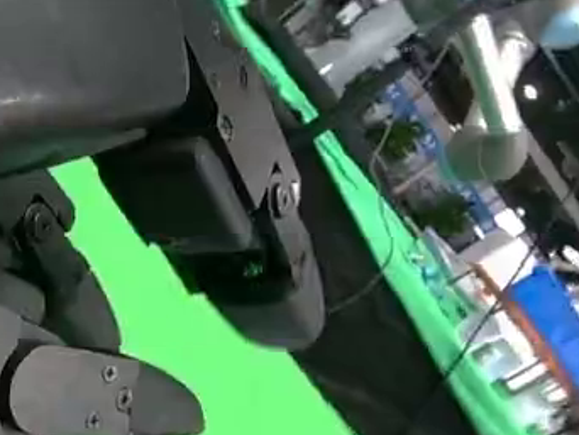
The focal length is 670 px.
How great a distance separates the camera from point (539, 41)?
1825 millimetres

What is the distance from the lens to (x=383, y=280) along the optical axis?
0.98m

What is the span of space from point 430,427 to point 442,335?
14.7 centimetres

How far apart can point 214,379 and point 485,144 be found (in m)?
1.38

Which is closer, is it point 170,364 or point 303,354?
point 170,364

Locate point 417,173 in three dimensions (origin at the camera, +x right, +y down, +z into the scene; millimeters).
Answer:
(1008, -341, 5634)

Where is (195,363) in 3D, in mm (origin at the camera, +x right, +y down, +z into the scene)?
(-56, 87, 391)

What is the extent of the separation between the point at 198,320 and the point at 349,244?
54.8 cm

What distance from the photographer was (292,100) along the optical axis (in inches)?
38.36

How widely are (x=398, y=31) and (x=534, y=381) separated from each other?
2.844ft

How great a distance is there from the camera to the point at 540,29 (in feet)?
5.91

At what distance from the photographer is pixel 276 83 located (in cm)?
97.4

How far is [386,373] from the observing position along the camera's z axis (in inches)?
39.72

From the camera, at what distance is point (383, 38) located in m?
1.61

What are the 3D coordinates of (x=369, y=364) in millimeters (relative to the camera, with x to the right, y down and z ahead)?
(119, 223, 1007)

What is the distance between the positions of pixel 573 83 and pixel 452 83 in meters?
1.08

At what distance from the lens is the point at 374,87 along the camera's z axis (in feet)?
3.00

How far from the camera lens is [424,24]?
1.57 m

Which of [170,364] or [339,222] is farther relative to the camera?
[339,222]

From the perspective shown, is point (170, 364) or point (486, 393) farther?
point (486, 393)

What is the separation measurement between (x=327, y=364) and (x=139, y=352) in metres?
0.71
